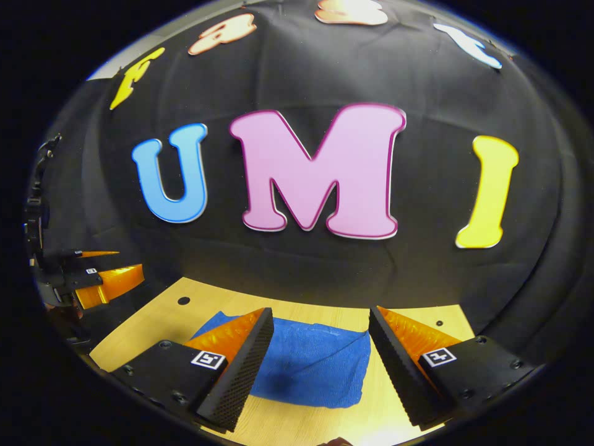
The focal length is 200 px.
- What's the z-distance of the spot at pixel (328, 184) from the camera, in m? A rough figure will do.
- 0.40 metres
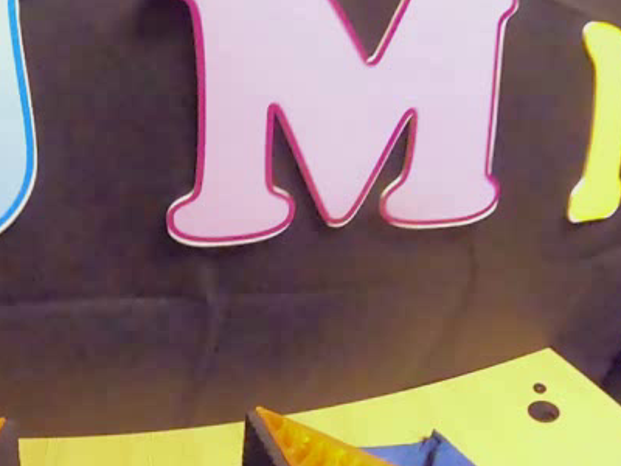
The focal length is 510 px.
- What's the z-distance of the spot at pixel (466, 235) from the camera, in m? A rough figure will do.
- 0.53 metres
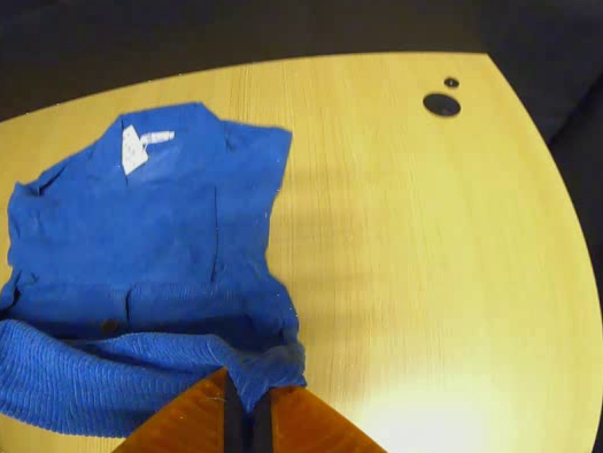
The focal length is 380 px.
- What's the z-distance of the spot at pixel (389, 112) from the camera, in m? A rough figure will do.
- 0.49 metres
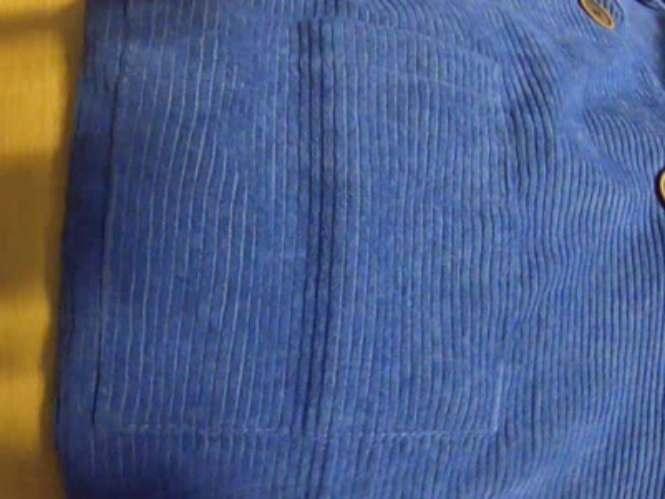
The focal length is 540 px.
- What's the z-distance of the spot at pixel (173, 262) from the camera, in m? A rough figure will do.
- 0.12 metres
